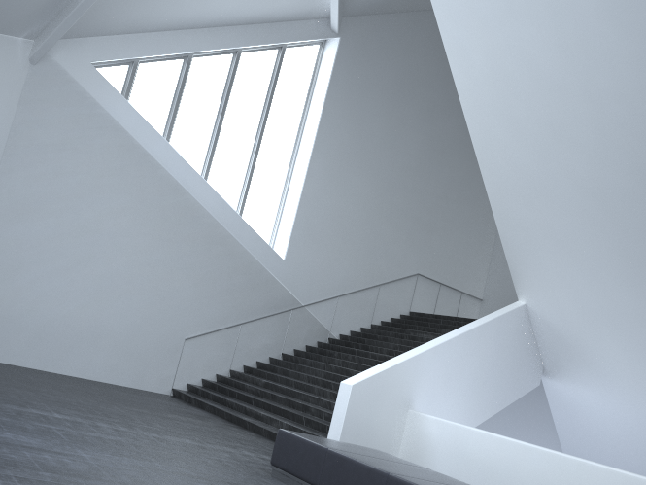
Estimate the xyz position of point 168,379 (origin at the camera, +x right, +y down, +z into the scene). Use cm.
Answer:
(-340, 301, 1882)

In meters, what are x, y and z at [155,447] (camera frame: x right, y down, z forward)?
(-1.98, 2.43, 10.14)

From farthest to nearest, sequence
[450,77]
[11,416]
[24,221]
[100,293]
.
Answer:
1. [450,77]
2. [100,293]
3. [24,221]
4. [11,416]

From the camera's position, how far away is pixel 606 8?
10.8 m

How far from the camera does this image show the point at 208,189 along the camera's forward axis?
1923 centimetres

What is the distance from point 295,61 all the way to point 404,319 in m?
7.75

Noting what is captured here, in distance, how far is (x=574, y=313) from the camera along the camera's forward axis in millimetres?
16416

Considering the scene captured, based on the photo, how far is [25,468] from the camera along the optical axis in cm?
692

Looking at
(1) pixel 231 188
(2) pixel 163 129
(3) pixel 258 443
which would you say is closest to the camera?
(3) pixel 258 443

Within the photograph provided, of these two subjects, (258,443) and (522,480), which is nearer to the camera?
(522,480)

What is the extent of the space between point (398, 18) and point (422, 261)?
6815 mm

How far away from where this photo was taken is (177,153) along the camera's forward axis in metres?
18.5

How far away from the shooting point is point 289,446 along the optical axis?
10.0m

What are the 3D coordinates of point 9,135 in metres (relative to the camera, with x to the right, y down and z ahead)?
(-5.87, -2.00, 15.80)

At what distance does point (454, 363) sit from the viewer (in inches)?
619

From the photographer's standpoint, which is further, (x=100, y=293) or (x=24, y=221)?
(x=100, y=293)

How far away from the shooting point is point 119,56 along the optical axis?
1734cm

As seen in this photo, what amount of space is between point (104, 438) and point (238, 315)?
10404mm

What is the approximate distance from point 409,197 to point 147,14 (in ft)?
32.6

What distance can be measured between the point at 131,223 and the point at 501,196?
296 inches

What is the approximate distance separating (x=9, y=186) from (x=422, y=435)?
876 centimetres

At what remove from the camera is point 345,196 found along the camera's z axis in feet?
73.6
